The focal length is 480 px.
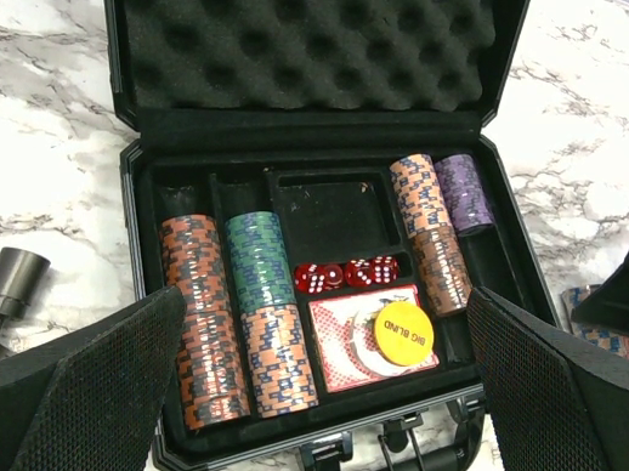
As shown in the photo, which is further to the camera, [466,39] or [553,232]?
[553,232]

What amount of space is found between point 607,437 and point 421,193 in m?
0.337

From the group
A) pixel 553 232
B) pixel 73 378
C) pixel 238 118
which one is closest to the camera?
pixel 73 378

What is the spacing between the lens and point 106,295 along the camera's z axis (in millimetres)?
333

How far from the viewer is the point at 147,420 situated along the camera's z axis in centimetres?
12.3

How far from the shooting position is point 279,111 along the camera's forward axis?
366 mm

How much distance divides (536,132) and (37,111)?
19.51 inches

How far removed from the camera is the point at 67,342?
0.101 m

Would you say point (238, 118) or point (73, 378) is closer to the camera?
point (73, 378)

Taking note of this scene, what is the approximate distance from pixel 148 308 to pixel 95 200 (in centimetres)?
26.0

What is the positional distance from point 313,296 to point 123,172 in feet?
0.509

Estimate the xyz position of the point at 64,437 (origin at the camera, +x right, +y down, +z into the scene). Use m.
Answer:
(-0.045, 0.036, 0.088)

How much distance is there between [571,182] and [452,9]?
0.265 meters

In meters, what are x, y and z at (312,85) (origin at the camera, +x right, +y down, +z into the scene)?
(-0.001, -0.114, 0.363)

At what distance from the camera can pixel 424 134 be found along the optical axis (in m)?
0.403

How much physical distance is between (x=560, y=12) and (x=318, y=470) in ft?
2.217

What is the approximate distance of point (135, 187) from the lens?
0.325m

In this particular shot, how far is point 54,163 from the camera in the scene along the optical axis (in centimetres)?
35.4

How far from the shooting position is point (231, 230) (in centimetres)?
33.9

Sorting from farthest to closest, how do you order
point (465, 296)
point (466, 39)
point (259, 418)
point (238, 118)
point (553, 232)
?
point (553, 232) → point (466, 39) → point (465, 296) → point (238, 118) → point (259, 418)

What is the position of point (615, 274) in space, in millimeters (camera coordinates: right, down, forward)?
(258, 34, 389)

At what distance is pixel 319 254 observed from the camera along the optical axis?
385 mm

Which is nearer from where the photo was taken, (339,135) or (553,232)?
(339,135)
